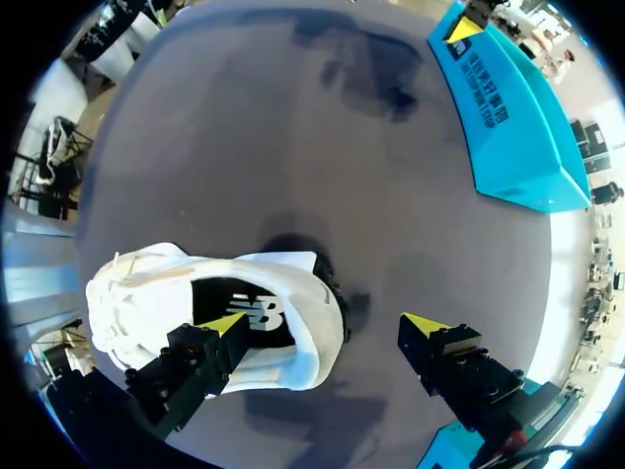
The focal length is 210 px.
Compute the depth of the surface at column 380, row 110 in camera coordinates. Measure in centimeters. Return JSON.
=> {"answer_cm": 21.5}
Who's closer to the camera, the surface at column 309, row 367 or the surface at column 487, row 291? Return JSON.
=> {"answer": "surface at column 309, row 367"}
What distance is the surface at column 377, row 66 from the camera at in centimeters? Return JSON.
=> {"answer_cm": 22.2}
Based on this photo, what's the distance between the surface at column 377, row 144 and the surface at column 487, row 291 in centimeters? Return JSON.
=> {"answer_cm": 25.2}
